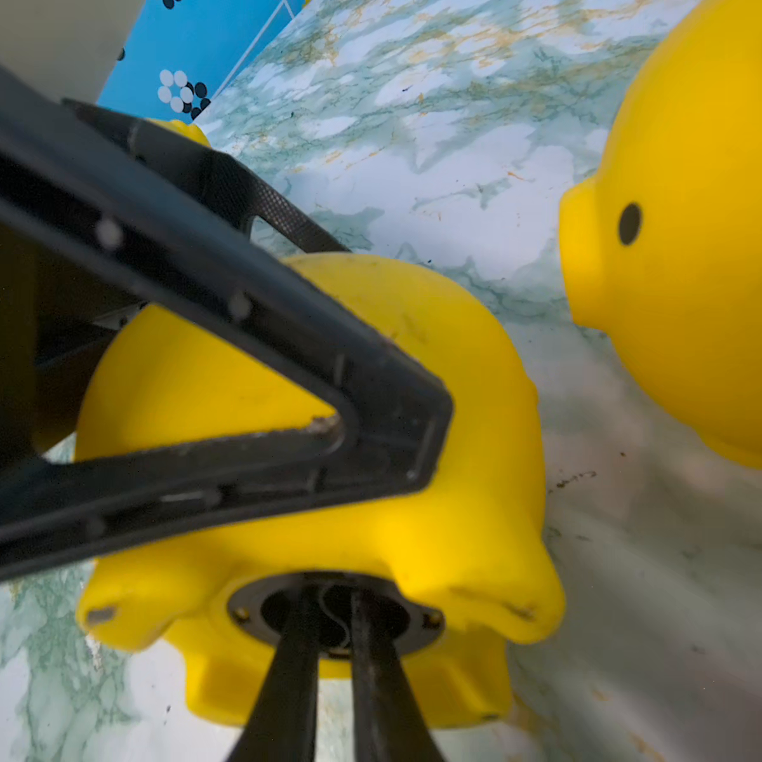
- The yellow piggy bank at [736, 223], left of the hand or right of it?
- Right
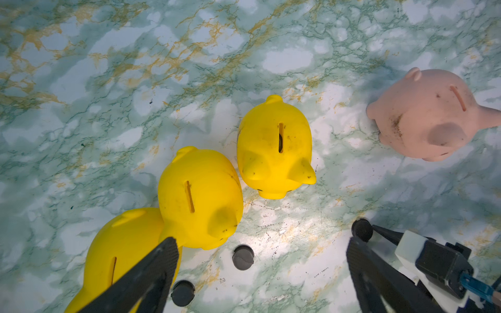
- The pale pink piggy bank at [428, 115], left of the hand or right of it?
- Right
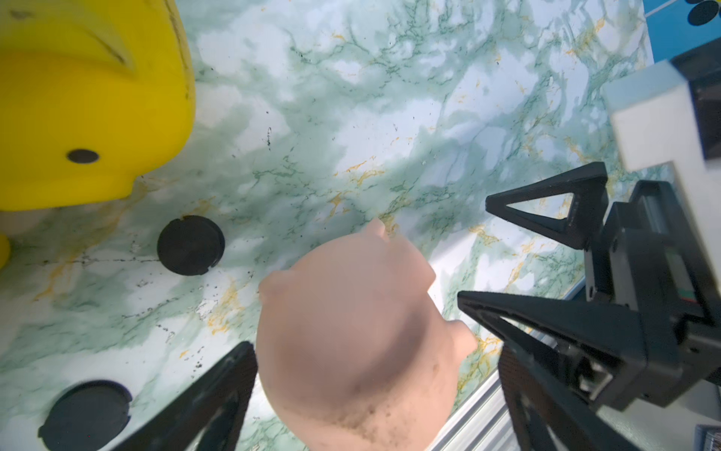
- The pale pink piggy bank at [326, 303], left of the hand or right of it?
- Left
